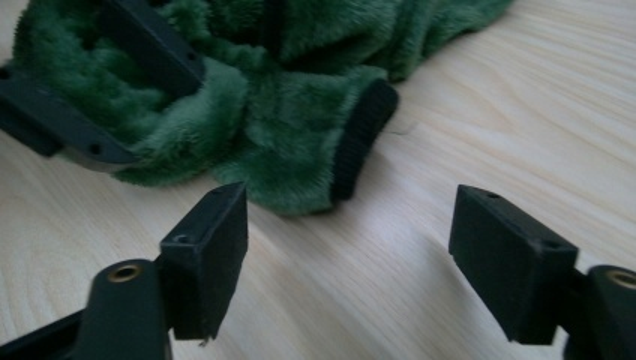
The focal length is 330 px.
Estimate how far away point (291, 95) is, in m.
0.12
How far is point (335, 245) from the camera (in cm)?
11.9
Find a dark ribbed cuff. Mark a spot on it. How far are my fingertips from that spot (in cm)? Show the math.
Where the fingertips would meet: pixel (343, 198), depth ≈ 11.2 cm
Dark ribbed cuff: pixel (377, 107), depth ≈ 10.9 cm
Ahead = object depth - fingertip depth = 10.9 - 11.2 = -0.3 cm
Right of the fingertips ≈ 1.1 cm
Down from the fingertips ≈ -3.1 cm
Distance = sqrt(ahead^2 + right^2 + down^2) = sqrt((-0.3)^2 + 1.1^2 + (-3.1)^2) = 3.3 cm
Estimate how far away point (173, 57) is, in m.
0.12
